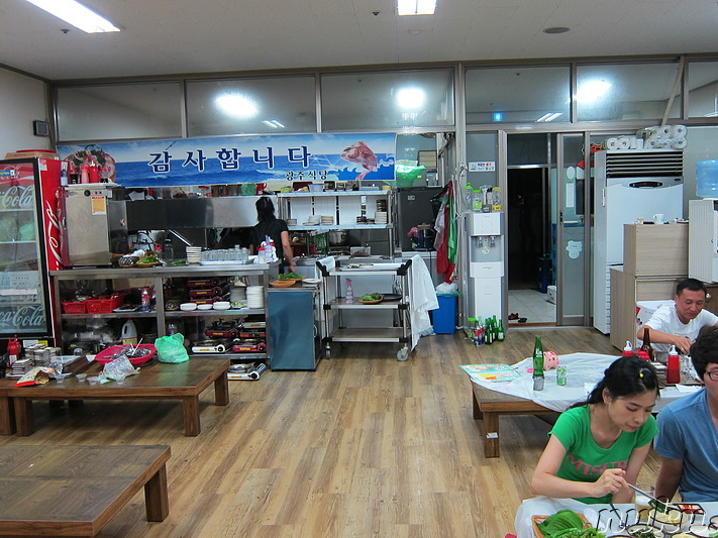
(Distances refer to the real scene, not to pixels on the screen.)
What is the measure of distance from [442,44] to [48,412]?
5.17 meters

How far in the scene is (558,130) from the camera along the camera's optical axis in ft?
23.0

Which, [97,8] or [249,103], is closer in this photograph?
[97,8]

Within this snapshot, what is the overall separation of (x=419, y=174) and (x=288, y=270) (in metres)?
2.64

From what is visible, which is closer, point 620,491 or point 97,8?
point 620,491

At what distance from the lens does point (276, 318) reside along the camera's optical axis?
18.8 ft

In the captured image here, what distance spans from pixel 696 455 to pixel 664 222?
183 inches

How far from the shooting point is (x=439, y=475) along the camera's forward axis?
3432 millimetres

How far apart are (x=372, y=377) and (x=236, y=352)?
4.65ft

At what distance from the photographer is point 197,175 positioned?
7.39 meters

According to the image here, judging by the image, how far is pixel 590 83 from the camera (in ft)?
23.1

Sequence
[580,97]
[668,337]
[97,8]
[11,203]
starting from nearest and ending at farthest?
[668,337] < [97,8] < [11,203] < [580,97]

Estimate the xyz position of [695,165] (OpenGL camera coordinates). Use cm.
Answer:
(408, 126, -703)

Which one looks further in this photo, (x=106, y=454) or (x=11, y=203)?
(x=11, y=203)

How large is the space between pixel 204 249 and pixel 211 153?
1212 millimetres

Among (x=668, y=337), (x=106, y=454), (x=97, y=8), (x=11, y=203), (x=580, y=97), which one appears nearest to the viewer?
(x=106, y=454)

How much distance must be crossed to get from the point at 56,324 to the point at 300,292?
2.60m

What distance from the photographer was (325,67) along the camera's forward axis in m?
7.17

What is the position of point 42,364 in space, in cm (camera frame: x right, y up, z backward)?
(-245, -74, -463)

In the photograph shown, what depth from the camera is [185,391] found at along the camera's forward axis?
4.10 m

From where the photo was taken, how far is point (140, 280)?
6295 mm

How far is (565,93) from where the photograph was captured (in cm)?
706

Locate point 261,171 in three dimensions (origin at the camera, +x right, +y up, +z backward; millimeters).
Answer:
(-1206, 1208, -7293)
